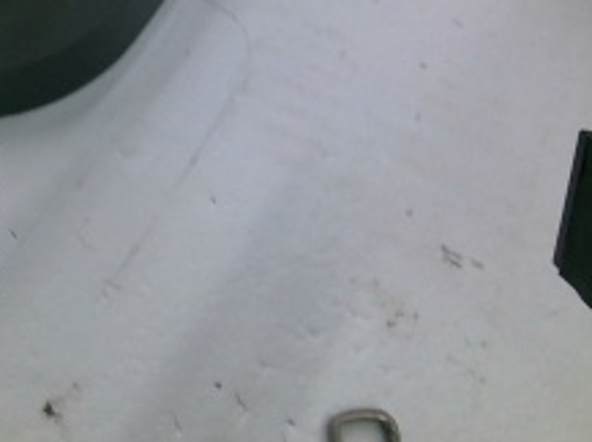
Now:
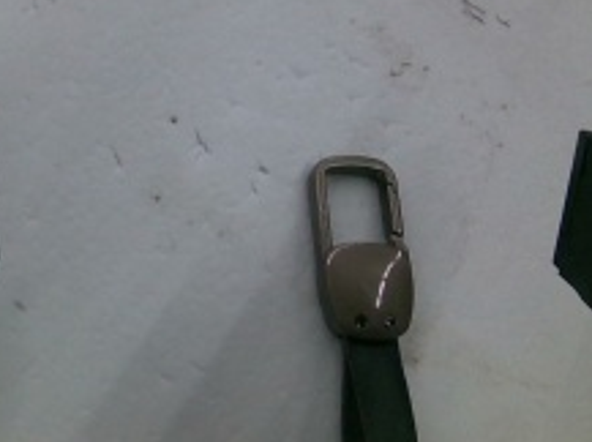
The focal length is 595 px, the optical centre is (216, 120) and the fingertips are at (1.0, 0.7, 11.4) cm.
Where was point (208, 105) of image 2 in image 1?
[244, 369]
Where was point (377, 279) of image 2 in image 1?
out of view
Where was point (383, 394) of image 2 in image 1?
out of view
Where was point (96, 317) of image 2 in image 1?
out of view
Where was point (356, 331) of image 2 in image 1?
out of view
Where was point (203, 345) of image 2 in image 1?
out of view
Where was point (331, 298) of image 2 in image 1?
out of view
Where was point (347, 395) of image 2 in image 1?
out of view
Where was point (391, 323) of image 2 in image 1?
out of view
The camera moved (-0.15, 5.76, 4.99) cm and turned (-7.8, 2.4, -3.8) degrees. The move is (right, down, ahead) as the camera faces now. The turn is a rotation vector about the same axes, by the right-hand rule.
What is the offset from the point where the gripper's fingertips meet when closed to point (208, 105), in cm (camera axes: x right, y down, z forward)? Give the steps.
Match in image 1: (244, 369)
Lens distortion: small
With the camera's turn undone = (244, 369) rotated by (7.8, -2.4, 3.8) degrees = (205, 279)
Parallax in y = 279 − 105 = 174 px
Pixels from centre = 279 − 120 = 159 px
Depth = (focal length × move down − pixels from centre × move ahead) / parallax = (595 × 5.76 − 159 × 4.99) / 174 = (3427.2 − 793.41) / 174 = 2633.79 / 174 = 15.1 cm
Right of the camera = (x − centre x) × depth / focal length = (208 − 216) × 15.1 / 595 = -0.2 cm
Down from the camera = (y − centre y) × depth / focal length = (105 − 120) × 15.1 / 595 = -0.4 cm
From the fingertips = (right, down, depth) − fingertips = (-0.2, -0.4, 15.1) − (1.0, 0.7, 11.4) = (-1.2, -1.1, 3.7) cm
Between the fingers? no
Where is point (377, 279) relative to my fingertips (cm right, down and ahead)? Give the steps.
Match in image 1: out of view, so can't triangulate
Depth by eye ≈ 13.2 cm
Right of the camera = (x − centre x) × depth / focal length = (377 − 216) × 13.2 / 595 = 3.6 cm
Down from the camera = (y − centre y) × depth / focal length = (279 − 120) × 13.2 / 595 = 3.5 cm
From the fingertips = (right, down, depth) − fingertips = (3.6, 3.5, 13.2) − (1.0, 0.7, 11.4) = (2.6, 2.8, 1.8) cm
Between the fingers? no
